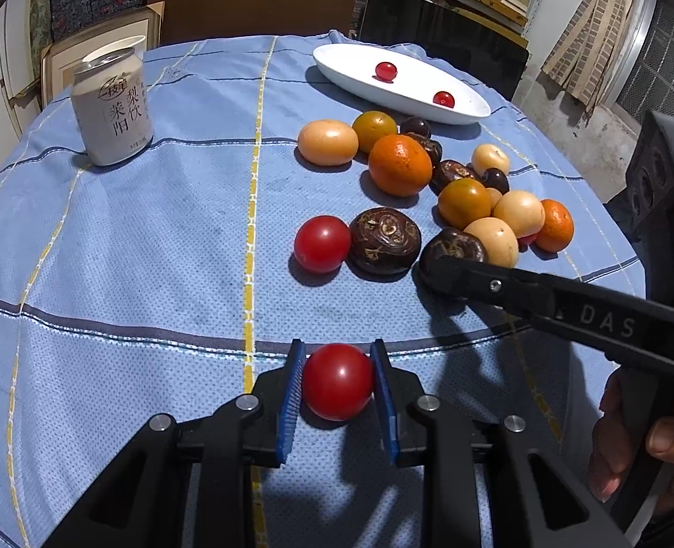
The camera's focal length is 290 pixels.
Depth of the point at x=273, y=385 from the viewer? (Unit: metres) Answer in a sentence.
It's 0.088 m away.
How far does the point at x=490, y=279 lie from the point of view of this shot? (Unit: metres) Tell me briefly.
About 0.116 m.
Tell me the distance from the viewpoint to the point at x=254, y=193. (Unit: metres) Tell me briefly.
Looks like 0.180 m.
